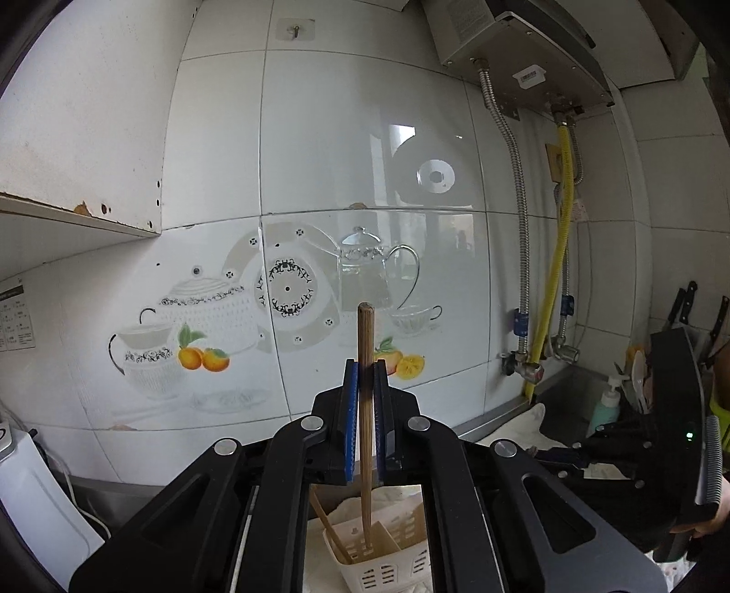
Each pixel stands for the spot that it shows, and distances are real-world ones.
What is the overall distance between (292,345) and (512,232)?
397 mm

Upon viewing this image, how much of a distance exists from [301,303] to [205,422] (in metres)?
0.209

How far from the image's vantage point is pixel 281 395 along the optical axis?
0.329m

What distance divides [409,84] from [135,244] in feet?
1.430

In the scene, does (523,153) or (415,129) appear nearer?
(415,129)

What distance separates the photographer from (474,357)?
435 millimetres

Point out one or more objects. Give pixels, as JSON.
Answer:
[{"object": "long wooden chopstick", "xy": [365, 336]}, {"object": "white slotted holder", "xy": [382, 565]}]

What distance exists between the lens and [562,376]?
53.0 cm

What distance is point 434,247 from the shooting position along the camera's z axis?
38.2 centimetres

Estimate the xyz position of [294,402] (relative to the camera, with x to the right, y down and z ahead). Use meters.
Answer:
(-0.094, 0.138, 0.336)

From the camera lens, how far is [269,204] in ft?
0.977

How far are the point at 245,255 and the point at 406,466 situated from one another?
289 millimetres

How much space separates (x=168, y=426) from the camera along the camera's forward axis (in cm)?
27.4

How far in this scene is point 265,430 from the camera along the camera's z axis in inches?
12.82

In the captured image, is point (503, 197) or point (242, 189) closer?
point (242, 189)

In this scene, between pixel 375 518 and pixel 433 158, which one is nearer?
pixel 375 518

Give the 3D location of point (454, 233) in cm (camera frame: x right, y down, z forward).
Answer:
(12.6, -9.0, 39.1)

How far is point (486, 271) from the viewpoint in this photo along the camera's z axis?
16.59 inches
